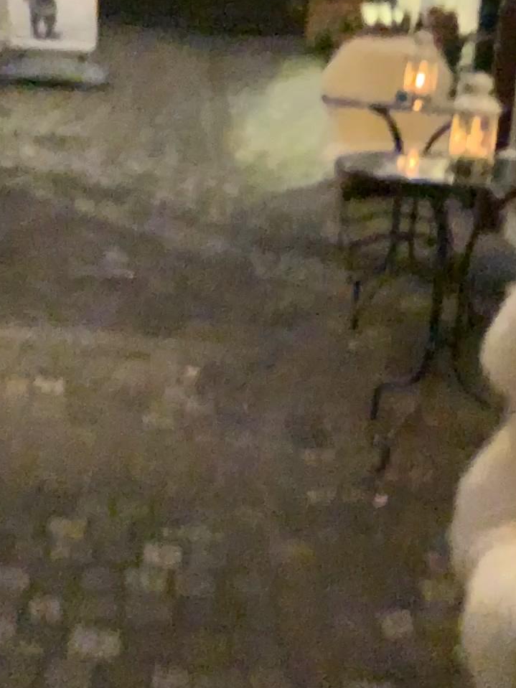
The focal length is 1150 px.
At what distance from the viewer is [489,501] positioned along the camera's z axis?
1768mm

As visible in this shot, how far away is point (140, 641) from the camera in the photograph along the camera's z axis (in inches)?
84.2

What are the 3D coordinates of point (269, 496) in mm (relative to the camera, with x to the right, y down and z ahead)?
(27, 360, 2713)

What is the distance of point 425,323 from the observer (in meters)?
2.96

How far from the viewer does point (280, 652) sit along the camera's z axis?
7.04 ft

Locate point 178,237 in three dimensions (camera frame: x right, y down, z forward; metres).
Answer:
(-0.32, -0.43, 4.67)

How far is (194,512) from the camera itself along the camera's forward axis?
262 centimetres

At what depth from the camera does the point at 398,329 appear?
3.79m

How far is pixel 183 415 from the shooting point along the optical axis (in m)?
3.09

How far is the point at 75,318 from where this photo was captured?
370cm

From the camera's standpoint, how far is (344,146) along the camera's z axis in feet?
15.4

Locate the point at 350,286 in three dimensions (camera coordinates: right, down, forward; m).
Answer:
(0.34, -0.21, 4.21)
